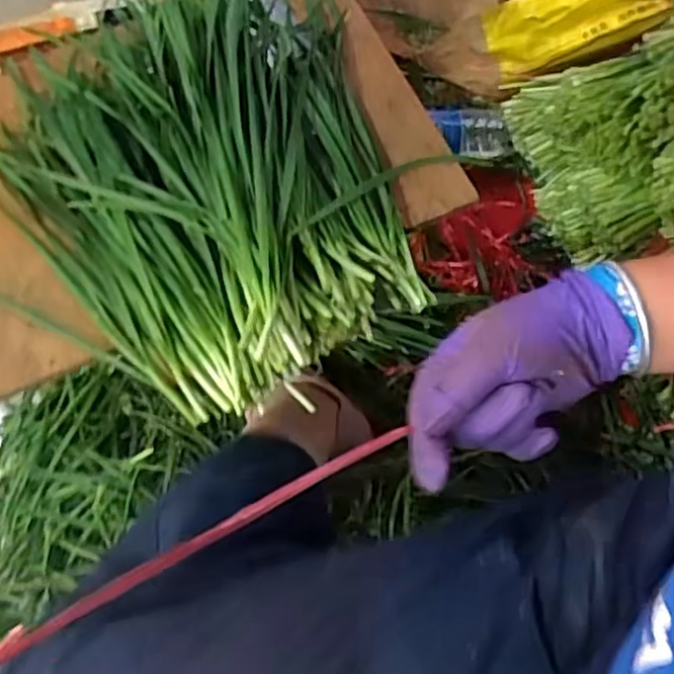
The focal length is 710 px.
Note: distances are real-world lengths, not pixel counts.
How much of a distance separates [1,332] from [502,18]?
72.6 cm

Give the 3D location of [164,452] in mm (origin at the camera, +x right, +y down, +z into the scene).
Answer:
(-184, 123, 757)

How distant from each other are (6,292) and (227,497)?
0.269 m

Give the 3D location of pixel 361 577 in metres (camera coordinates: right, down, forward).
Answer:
(0.014, 0.135, 0.397)

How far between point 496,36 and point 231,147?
1.796ft

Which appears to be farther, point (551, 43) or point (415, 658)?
point (551, 43)

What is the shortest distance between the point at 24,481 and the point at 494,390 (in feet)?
1.947

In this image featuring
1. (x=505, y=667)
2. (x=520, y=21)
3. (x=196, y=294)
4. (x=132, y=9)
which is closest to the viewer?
(x=505, y=667)

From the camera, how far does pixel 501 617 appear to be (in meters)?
0.340

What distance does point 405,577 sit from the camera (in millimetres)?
386

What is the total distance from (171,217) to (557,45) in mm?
625

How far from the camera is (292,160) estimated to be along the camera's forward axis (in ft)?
1.895

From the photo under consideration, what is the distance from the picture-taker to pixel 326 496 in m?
0.696

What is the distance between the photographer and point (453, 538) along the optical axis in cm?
40.7

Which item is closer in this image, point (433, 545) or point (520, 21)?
point (433, 545)

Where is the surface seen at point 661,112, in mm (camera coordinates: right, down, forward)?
(273, -189, 592)

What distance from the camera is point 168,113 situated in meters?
0.595

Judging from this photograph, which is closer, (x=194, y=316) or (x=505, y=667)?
(x=505, y=667)

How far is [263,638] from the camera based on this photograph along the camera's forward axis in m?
0.382

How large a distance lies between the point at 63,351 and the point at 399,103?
0.377 meters

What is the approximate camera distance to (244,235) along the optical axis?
1.708 ft

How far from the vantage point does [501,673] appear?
0.322 m

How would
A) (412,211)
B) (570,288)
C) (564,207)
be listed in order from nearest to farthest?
1. (570,288)
2. (412,211)
3. (564,207)
